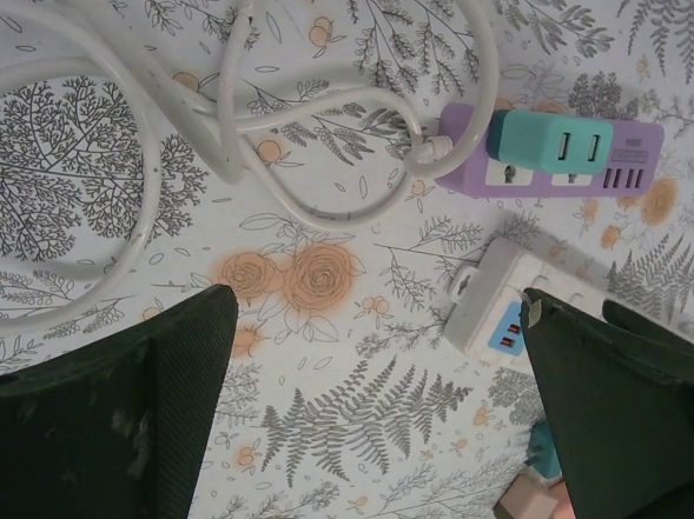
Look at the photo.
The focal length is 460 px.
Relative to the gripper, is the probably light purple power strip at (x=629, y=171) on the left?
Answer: No
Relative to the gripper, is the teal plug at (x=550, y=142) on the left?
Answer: No
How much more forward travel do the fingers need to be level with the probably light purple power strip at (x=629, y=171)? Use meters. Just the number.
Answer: 0.152
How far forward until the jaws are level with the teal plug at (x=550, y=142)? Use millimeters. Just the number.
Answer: 84
